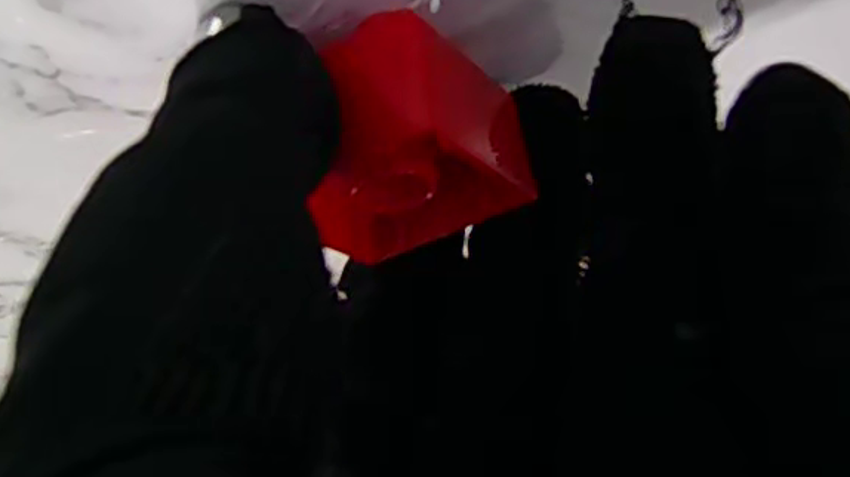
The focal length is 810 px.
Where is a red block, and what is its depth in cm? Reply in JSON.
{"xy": [428, 172], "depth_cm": 11.0}
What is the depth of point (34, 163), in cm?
13.5
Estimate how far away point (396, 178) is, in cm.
11.2
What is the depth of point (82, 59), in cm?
11.4
